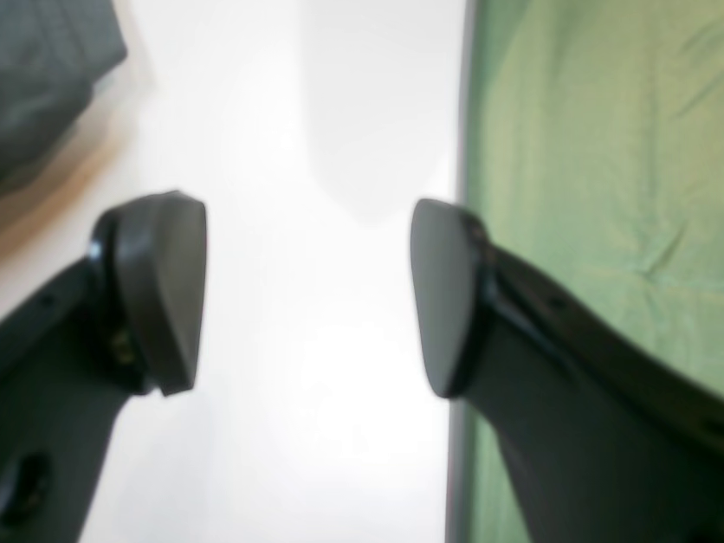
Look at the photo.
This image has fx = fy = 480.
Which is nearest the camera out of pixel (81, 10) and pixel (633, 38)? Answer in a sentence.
Between pixel (81, 10) and pixel (633, 38), the one that comes first in depth is pixel (81, 10).
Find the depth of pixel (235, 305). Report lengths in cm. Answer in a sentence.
In this image, the depth of pixel (235, 305) is roughly 18.7 cm.
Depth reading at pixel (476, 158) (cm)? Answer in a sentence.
The range from the camera to pixel (476, 158) is 25.4 cm.
